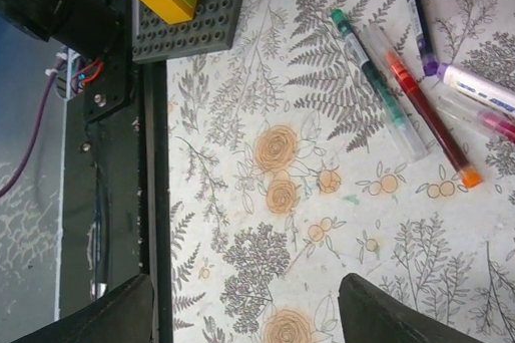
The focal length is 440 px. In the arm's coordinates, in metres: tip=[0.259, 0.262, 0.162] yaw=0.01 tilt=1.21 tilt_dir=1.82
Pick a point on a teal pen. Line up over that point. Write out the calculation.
Teal pen: at (398, 124)
Going straight down, the gripper lands at: (381, 313)
Error right in the picture ≈ 0.025 m
Error up in the picture ≈ 0.122 m
Picture right, in the arm's axes = (cos(yaw), sin(yaw)) = (cos(0.01), sin(0.01)) = (1.000, 0.010)
Picture up, in the arm's axes = (-sin(yaw), cos(yaw)) = (-0.010, 1.000)
Move = error right × picture right + error up × picture up = 0.025 × (1.000, 0.010) + 0.122 × (-0.010, 1.000) = (0.024, 0.122) m
Goal = tip + move = (0.259, 0.262) + (0.024, 0.122) = (0.283, 0.384) m
Distance to move = √(0.024² + 0.122²) = 0.124 m
Lined up to begin with (within 0.02 m)? 0.124 ≥ 0.02, so no
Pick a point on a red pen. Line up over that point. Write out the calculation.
Red pen: at (383, 49)
Going straight down, the gripper lands at: (381, 313)
Error right in the picture ≈ 0.019 m
Error up in the picture ≈ 0.187 m
Picture right, in the arm's axes = (cos(yaw), sin(yaw)) = (cos(0.01), sin(0.01)) = (1.000, 0.010)
Picture up, in the arm's axes = (-sin(yaw), cos(yaw)) = (-0.010, 1.000)
Move = error right × picture right + error up × picture up = 0.019 × (1.000, 0.010) + 0.187 × (-0.010, 1.000) = (0.017, 0.187) m
Goal = tip + move = (0.259, 0.262) + (0.017, 0.187) = (0.276, 0.449) m
Distance to move = √(0.017² + 0.187²) = 0.188 m
Lined up to begin with (within 0.02 m)? 0.188 ≥ 0.02, so no
